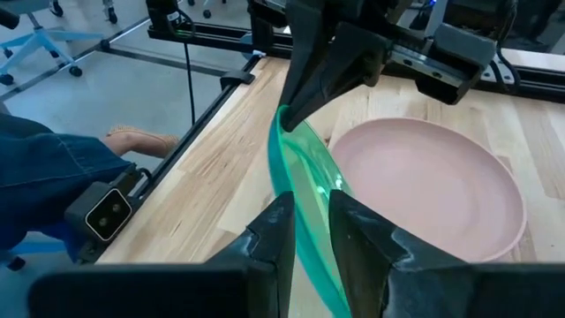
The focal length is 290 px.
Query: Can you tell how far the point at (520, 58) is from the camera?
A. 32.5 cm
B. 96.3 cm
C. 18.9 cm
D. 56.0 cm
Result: D.
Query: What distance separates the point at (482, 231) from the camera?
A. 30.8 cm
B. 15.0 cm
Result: A.
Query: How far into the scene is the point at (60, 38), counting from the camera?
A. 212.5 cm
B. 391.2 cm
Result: A.
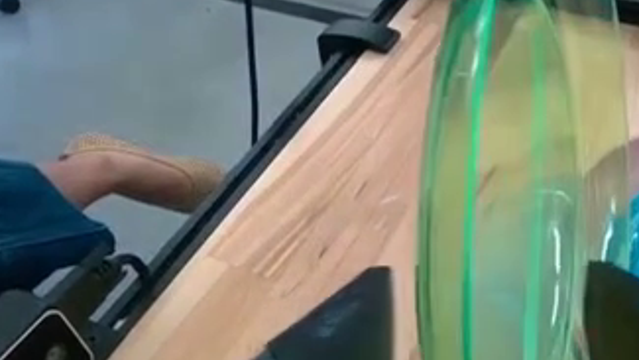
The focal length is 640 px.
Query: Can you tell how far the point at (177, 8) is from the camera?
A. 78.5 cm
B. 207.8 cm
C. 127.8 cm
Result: B.
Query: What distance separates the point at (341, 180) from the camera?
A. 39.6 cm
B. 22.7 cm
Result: A.
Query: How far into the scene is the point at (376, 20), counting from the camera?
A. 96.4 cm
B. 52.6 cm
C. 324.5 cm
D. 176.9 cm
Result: B.
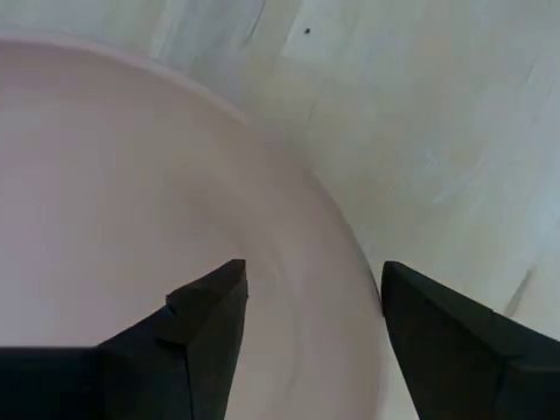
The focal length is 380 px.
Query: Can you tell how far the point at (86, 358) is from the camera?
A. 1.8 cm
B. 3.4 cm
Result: B.
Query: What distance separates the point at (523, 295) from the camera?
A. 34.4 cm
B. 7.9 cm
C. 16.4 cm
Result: C.
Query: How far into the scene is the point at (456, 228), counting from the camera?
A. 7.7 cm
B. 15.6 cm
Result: B.
